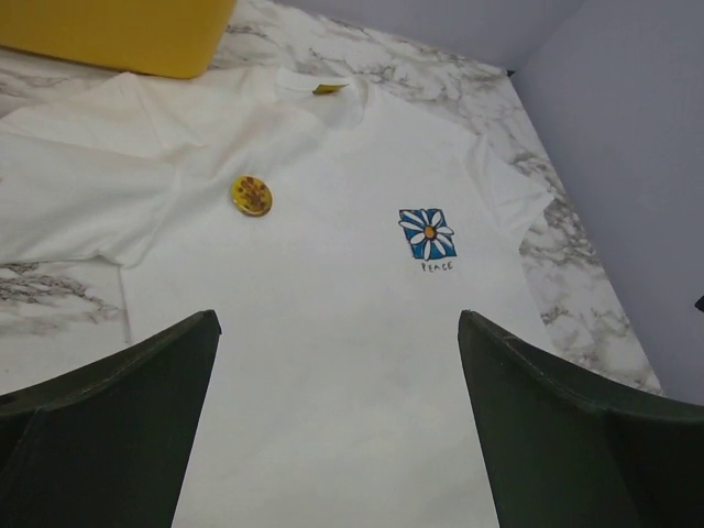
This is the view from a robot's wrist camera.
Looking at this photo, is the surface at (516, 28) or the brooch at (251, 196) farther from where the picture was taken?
The surface at (516, 28).

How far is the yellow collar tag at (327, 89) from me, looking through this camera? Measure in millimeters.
Approximately 556 mm.

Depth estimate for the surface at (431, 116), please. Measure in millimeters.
Approximately 660 mm.

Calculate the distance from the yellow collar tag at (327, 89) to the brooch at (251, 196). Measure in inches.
Approximately 8.4 in.

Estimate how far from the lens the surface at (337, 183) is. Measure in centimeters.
Approximately 50.5 cm.

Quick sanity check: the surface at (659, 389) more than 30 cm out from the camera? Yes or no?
Yes.

